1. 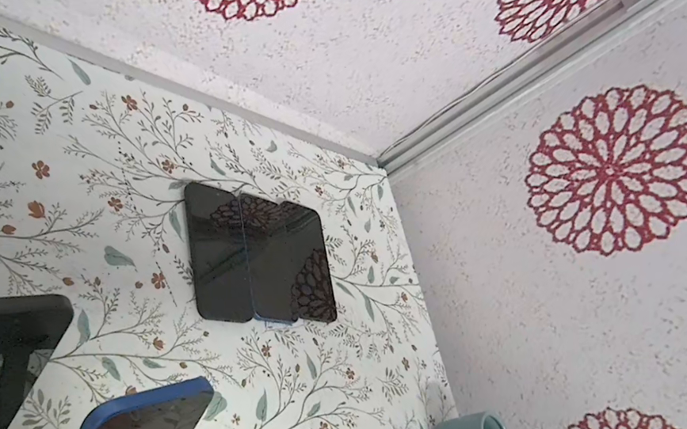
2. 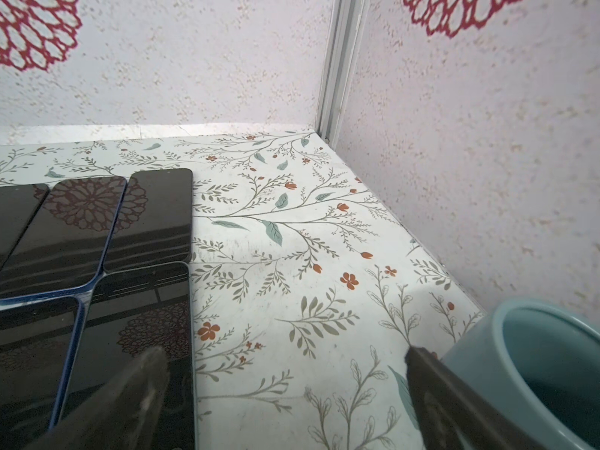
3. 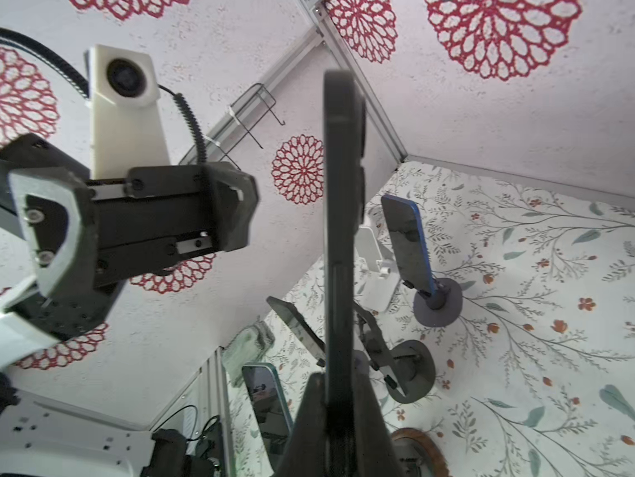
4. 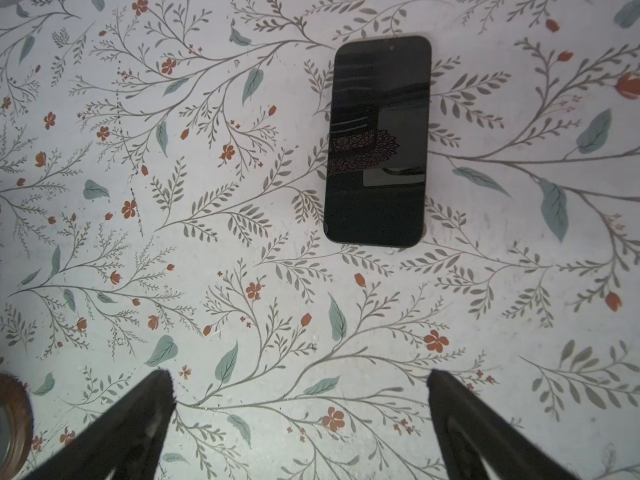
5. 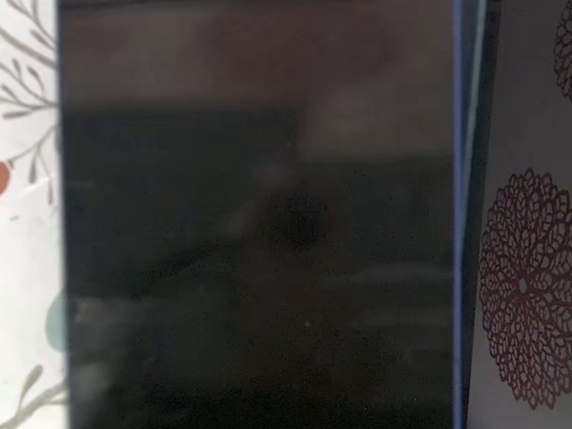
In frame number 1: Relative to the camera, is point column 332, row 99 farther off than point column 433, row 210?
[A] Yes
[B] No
[B]
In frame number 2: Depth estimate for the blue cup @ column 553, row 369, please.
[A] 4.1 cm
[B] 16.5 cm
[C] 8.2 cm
[B]
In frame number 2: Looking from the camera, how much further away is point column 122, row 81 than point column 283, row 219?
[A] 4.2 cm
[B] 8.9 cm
[B]
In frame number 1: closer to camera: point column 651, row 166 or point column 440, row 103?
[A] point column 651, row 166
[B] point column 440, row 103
[A]
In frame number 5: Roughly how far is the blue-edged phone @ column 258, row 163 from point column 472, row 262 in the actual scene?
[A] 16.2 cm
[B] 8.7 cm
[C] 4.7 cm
[C]
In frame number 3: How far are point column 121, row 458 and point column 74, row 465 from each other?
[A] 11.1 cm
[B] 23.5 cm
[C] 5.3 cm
[C]
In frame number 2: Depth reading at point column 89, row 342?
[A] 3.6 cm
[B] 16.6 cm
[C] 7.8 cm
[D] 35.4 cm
[B]
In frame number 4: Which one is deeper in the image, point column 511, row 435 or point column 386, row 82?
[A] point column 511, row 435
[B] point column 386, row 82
[B]
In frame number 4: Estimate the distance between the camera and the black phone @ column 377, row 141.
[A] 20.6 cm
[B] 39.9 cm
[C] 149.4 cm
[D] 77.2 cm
[A]
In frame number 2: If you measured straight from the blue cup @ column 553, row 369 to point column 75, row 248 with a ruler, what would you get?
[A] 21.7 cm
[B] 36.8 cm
[B]
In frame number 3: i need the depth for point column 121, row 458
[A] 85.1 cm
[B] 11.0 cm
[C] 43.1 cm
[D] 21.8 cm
[C]
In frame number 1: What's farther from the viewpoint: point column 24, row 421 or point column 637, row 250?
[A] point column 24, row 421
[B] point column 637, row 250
[B]
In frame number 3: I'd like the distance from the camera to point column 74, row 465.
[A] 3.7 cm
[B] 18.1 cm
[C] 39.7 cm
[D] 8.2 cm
[C]
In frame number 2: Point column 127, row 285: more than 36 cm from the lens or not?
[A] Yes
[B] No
[B]
